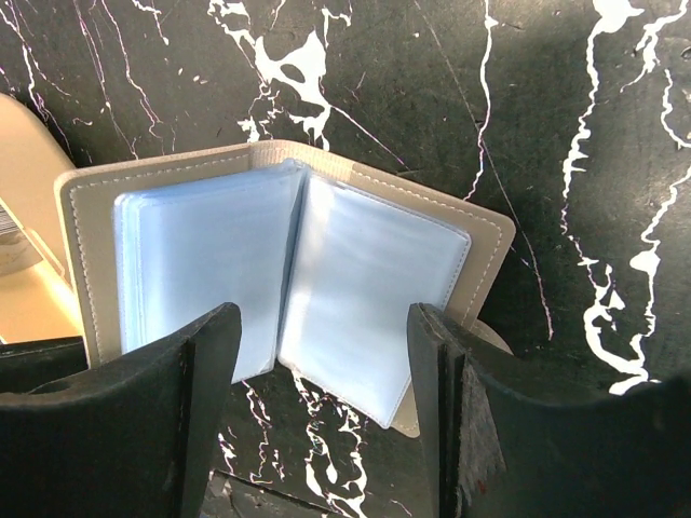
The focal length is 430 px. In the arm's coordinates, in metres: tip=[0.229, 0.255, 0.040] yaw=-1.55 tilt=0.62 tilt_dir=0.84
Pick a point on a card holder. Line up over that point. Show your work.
Card holder: pixel (297, 275)
Spot straight below the gripper: (340, 293)
Offset right in the image ≈ -0.018 m
Offset up in the image ≈ 0.003 m
Image right, in the arm's axes = (cos(yaw), sin(yaw)) = (cos(-1.55), sin(-1.55)) = (0.021, -1.000)
Image up, in the arm's axes = (-sin(yaw), cos(yaw)) = (1.000, 0.021)
Move = offset right · image right + offset up · image up = -0.018 · (0.021, -1.000) + 0.003 · (1.000, 0.021) = (0.003, 0.018) m
New position = tip + move = (0.229, 0.255) + (0.003, 0.018) = (0.232, 0.273) m
Distance to move = √(0.003² + 0.018²) = 0.018 m
Lined up to begin with (within 0.02 m)? 0.018 < 0.02, so yes
